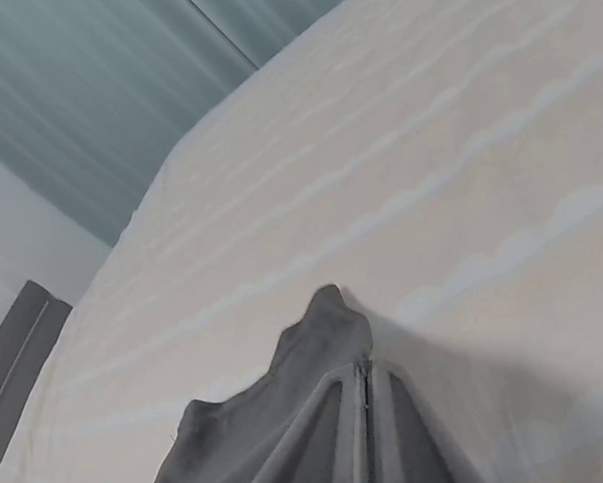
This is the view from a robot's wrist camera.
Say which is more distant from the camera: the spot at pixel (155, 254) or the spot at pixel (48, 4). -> The spot at pixel (48, 4).
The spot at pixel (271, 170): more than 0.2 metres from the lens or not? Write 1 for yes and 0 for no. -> 1
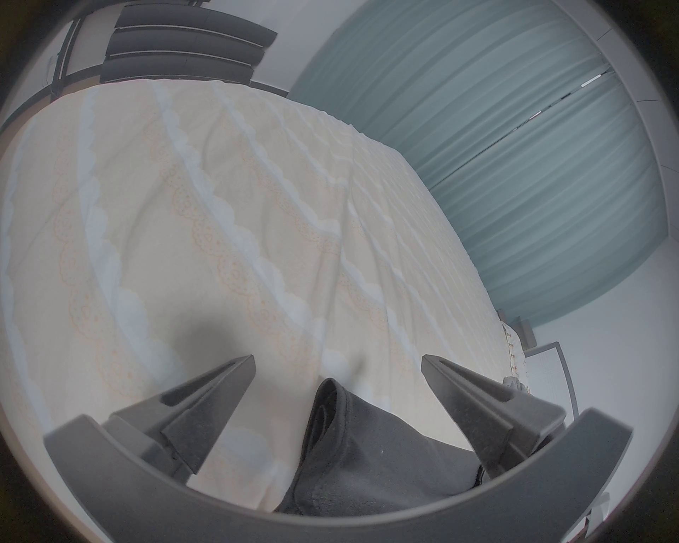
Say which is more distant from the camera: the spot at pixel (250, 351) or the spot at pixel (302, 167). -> The spot at pixel (302, 167).
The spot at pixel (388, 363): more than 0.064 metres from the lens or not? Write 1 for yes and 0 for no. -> 1
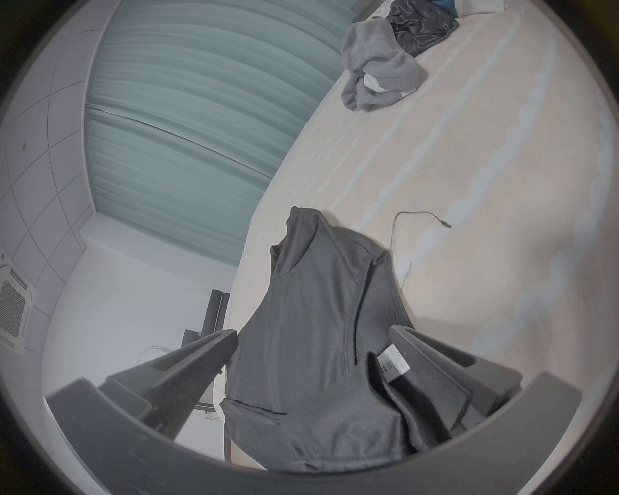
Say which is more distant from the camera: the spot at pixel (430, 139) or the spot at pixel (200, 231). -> The spot at pixel (200, 231).
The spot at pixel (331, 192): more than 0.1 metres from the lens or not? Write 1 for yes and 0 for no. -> 1
